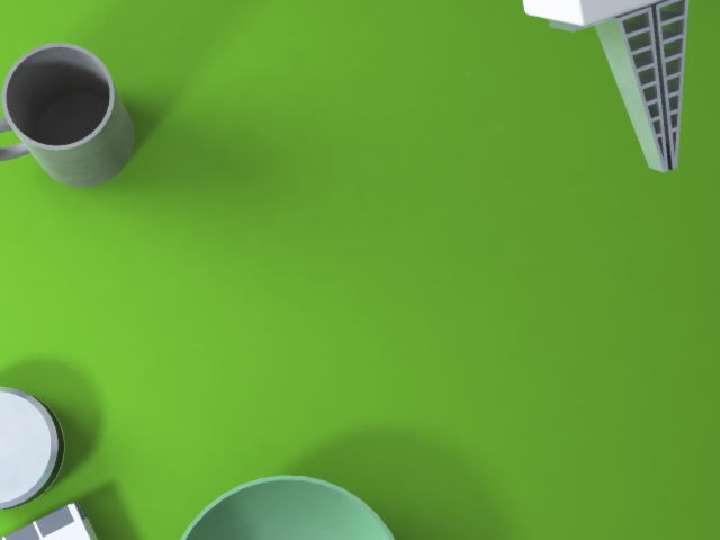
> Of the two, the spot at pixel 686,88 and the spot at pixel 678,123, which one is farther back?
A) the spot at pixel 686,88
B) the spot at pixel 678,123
A
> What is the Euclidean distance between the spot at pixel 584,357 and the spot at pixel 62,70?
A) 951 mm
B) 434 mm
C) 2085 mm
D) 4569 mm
B
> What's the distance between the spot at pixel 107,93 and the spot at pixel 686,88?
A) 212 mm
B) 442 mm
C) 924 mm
B
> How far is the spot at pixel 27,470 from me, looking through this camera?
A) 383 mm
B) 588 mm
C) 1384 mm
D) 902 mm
D
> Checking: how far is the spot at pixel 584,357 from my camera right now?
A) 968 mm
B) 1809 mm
A
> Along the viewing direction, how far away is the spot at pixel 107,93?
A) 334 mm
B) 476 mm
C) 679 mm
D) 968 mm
D
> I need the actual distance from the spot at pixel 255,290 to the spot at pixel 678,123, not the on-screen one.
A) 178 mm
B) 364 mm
B
